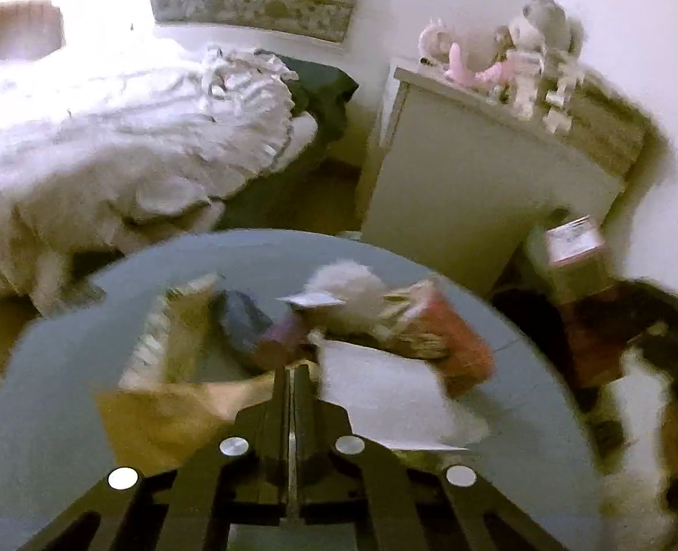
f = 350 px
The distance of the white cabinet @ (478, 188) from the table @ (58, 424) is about 79 cm.
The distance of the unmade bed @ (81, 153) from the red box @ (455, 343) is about 54 cm.
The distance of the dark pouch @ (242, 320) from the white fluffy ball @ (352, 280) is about 9 cm.
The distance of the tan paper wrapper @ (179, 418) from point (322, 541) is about 12 cm.
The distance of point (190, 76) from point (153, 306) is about 146 cm.
